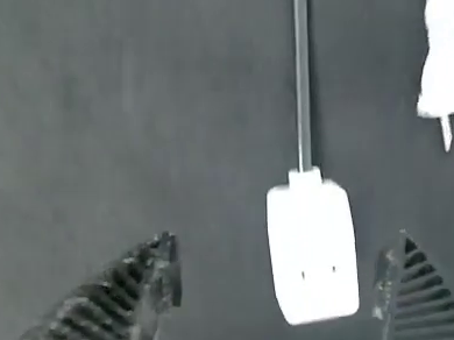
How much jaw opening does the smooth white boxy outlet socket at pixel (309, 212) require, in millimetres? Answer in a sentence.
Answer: In reality, the smooth white boxy outlet socket at pixel (309, 212) is 34 mm wide.
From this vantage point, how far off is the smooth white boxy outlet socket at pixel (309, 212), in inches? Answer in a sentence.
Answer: The depth of the smooth white boxy outlet socket at pixel (309, 212) is 8.2 in.
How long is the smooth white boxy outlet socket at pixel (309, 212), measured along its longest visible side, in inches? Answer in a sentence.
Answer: The longest side of the smooth white boxy outlet socket at pixel (309, 212) is approximately 2.3 in.
